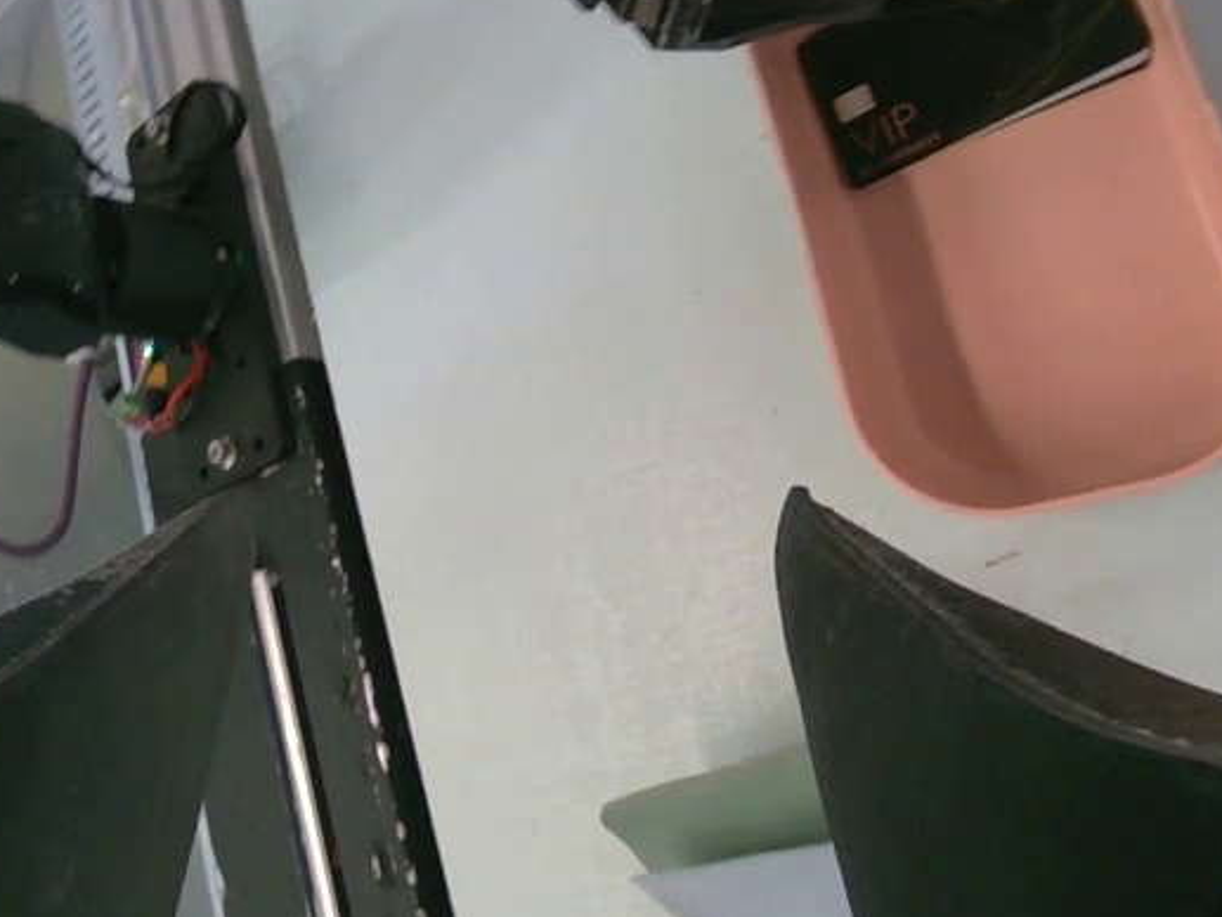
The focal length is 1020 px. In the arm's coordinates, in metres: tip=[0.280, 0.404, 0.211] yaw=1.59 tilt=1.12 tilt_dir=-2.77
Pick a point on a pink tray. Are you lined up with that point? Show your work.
Pink tray: pixel (1053, 282)
Going straight down, the gripper lands at: (883, 517)
Error right in the picture ≈ 0.050 m
Error up in the picture ≈ 0.066 m
Picture right, in the arm's axes = (cos(yaw), sin(yaw)) = (cos(1.59), sin(1.59)) = (-0.019, 1.000)
Picture up, in the arm's axes = (-sin(yaw), cos(yaw)) = (-1.000, -0.019)
Move = error right * picture right + error up * picture up = 0.050 * (-0.019, 1.000) + 0.066 * (-1.000, -0.019) = (-0.067, 0.049) m
New position = tip + move = (0.280, 0.404) + (-0.067, 0.049) = (0.213, 0.453) m
Length of the move = sqrt((-0.067)^2 + 0.049^2) = 0.083 m
Lined up (within 0.02 m)? 0.083 >= 0.02, so no
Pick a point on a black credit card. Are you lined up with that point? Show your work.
Black credit card: pixel (1010, 29)
Going straight down, the gripper lands at: (883, 517)
Error right in the picture ≈ 0.045 m
Error up in the picture ≈ 0.139 m
Picture right, in the arm's axes = (cos(yaw), sin(yaw)) = (cos(1.59), sin(1.59)) = (-0.019, 1.000)
Picture up, in the arm's axes = (-sin(yaw), cos(yaw)) = (-1.000, -0.019)
Move = error right * picture right + error up * picture up = 0.045 * (-0.019, 1.000) + 0.139 * (-1.000, -0.019) = (-0.140, 0.042) m
New position = tip + move = (0.280, 0.404) + (-0.140, 0.042) = (0.140, 0.446) m
Length of the move = sqrt((-0.140)^2 + 0.042^2) = 0.146 m
Lined up (within 0.02 m)? 0.146 >= 0.02, so no
